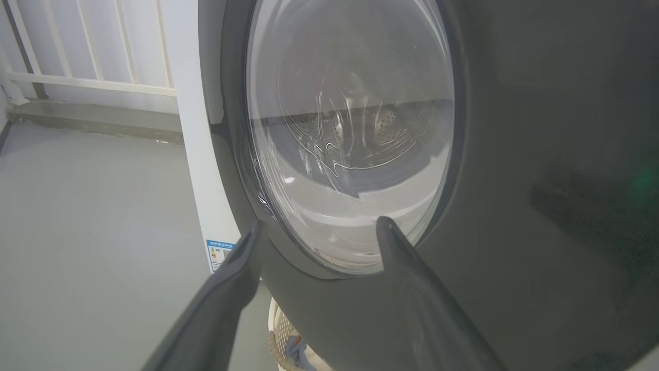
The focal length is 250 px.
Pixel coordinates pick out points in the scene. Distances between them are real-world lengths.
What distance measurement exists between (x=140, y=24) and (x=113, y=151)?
58.0 cm

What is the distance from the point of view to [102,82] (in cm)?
118.1

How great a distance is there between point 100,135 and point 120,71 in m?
0.354

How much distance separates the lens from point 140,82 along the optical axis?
120.2 cm

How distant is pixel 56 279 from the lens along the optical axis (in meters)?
0.580

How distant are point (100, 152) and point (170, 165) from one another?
357 millimetres

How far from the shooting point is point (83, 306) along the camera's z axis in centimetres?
53.6

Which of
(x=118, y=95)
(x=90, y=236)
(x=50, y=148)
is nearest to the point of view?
(x=90, y=236)

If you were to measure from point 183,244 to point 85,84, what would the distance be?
3.725 ft

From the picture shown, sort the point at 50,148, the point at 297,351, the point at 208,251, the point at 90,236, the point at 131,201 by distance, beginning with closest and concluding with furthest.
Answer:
the point at 297,351 → the point at 208,251 → the point at 90,236 → the point at 131,201 → the point at 50,148

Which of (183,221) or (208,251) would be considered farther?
(183,221)

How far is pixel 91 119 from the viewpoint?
4.000 feet

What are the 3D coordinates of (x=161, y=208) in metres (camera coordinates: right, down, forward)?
(-0.572, 0.036, 0.851)

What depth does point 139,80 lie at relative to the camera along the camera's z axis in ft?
3.933

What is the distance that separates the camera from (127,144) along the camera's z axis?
122.9cm

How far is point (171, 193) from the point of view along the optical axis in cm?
93.3

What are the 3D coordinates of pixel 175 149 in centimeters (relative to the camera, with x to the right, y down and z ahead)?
(-77.1, -24.6, 125.2)

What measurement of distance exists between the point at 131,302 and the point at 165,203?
40.9 centimetres

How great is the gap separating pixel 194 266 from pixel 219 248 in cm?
15.7

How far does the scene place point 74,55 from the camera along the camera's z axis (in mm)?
1110

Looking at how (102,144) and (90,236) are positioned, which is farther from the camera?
(102,144)

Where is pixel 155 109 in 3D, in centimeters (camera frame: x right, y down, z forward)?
(-95.5, -48.7, 135.6)

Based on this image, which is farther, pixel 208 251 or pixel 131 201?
pixel 131 201
